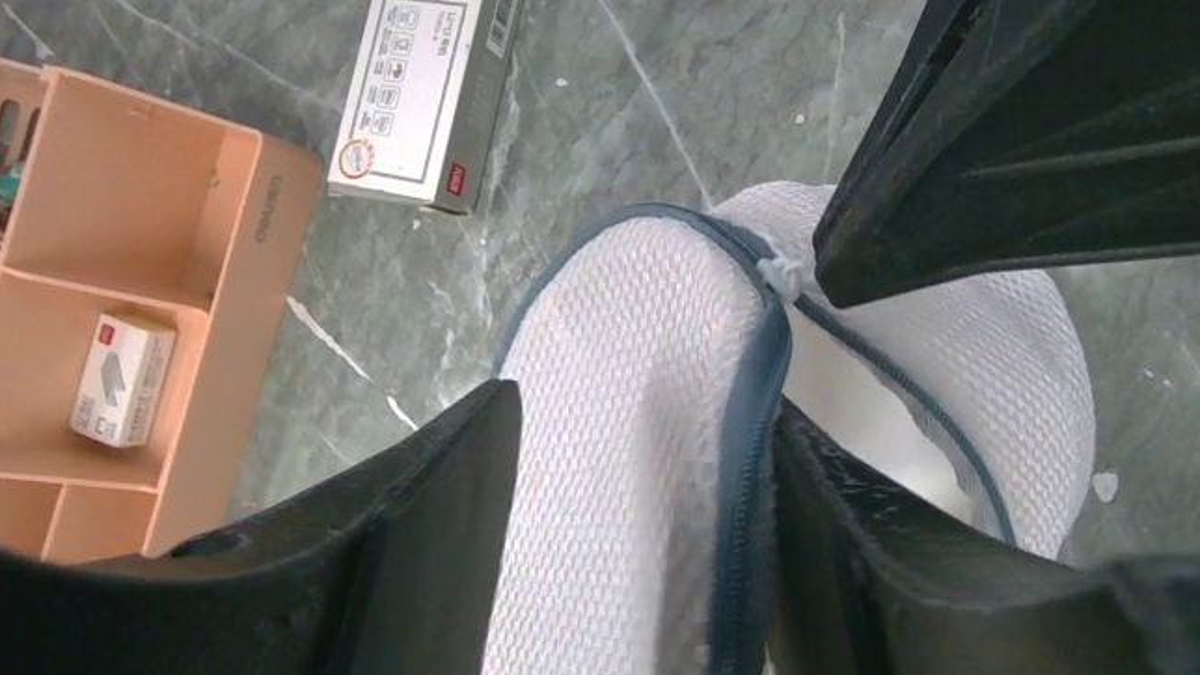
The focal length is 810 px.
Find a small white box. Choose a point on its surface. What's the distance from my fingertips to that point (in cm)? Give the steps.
Where the fingertips would meet: pixel (632, 398), depth ≈ 14.9 cm
Small white box: pixel (131, 344), depth ≈ 35.3 cm
Forward = object depth − fingertip depth = 35.3 − 14.9 = 20.4 cm
Right of the fingertips ≈ -23.0 cm
Down from the fingertips ≈ 0.1 cm
Straight-line distance = √(forward² + right² + down²) = √(20.4² + (-23.0)² + 0.1²) = 30.7 cm
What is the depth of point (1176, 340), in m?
0.29
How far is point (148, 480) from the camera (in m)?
0.35
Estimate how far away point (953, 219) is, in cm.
13.5
